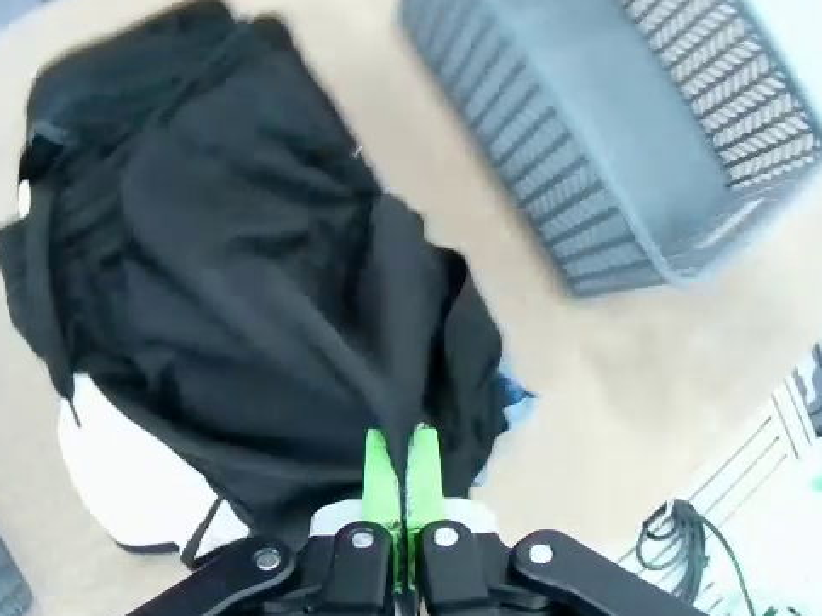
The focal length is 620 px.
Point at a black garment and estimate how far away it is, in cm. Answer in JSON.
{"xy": [210, 256], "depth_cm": 25.6}
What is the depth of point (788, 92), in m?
0.393
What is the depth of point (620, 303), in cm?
45.7
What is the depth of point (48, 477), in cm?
35.9
